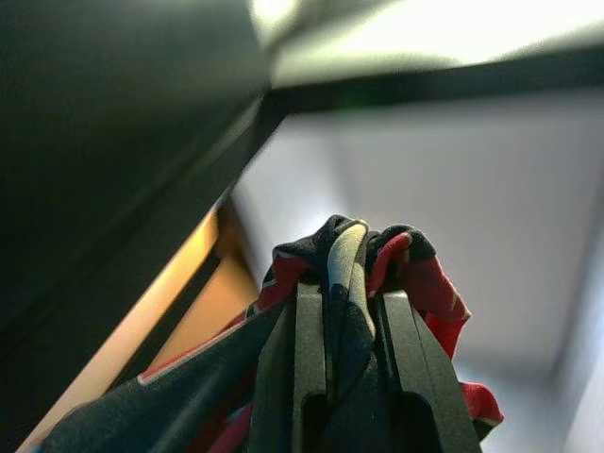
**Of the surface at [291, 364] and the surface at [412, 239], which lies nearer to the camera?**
the surface at [291, 364]

